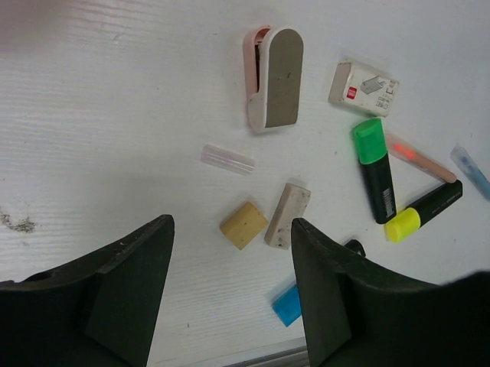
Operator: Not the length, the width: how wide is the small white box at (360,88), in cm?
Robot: 3.1
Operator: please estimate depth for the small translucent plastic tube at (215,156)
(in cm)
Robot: 21.5
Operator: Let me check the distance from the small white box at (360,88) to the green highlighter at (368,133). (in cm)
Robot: 3.8
